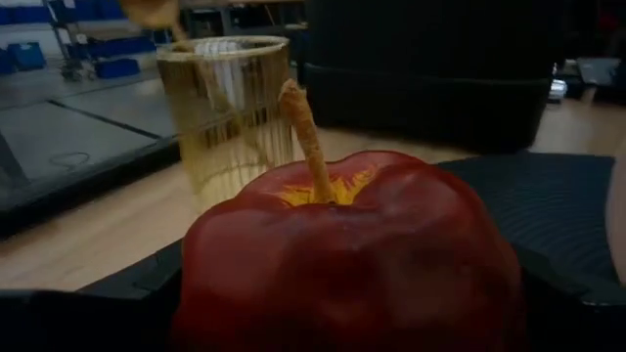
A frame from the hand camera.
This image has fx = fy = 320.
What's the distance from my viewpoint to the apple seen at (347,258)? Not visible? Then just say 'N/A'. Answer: around 5.8 cm
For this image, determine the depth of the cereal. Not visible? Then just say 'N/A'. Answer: N/A
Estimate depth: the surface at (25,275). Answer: around 15.7 cm
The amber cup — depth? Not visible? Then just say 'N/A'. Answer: around 18.2 cm
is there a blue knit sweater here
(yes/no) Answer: no
